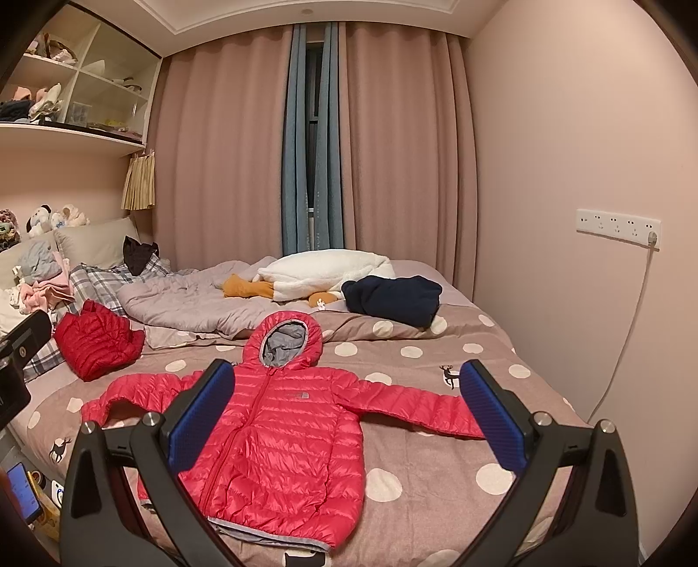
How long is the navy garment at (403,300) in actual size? about 33.4 centimeters
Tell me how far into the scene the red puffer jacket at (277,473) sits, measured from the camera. about 34.2 centimeters
